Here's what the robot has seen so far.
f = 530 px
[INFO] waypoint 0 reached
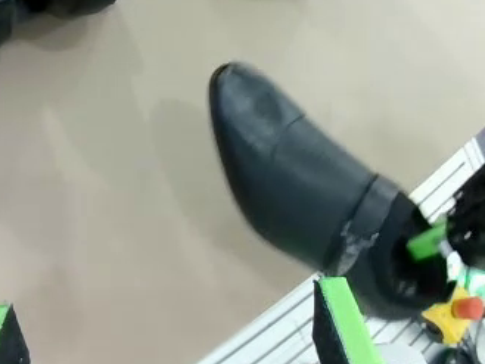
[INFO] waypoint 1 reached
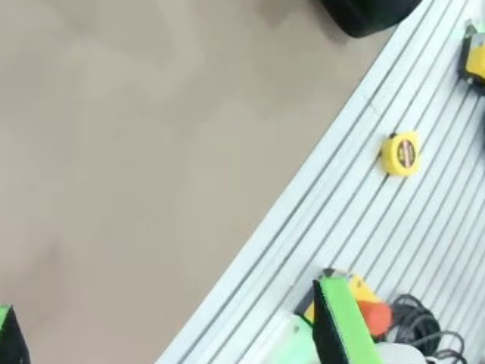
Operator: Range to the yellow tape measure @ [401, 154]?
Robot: In camera coordinates, the yellow tape measure @ [401, 154] has a depth of 72.9 cm.
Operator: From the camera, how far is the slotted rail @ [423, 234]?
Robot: The distance from the camera to the slotted rail @ [423, 234] is 78.4 cm.
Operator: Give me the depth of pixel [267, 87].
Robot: The range from the camera to pixel [267, 87] is 46.5 cm.
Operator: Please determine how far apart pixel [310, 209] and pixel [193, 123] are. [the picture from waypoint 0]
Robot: The distance of pixel [310, 209] from pixel [193, 123] is about 17.8 cm.
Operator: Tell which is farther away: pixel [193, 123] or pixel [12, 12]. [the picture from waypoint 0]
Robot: Between pixel [193, 123] and pixel [12, 12], the one lying at greater depth is pixel [193, 123].
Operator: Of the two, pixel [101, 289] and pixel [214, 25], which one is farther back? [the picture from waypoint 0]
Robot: Of pixel [101, 289] and pixel [214, 25], the one sitting further away is pixel [214, 25].
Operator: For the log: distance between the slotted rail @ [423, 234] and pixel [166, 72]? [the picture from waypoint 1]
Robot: distance from the slotted rail @ [423, 234] to pixel [166, 72] is roughly 52.7 cm
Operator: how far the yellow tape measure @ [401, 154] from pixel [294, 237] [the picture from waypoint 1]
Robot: The Euclidean distance from the yellow tape measure @ [401, 154] to pixel [294, 237] measures 20.7 cm.
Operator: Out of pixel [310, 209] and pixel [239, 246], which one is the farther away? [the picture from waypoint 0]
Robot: From the camera's viewpoint, the farther of pixel [310, 209] and pixel [239, 246] is pixel [239, 246].
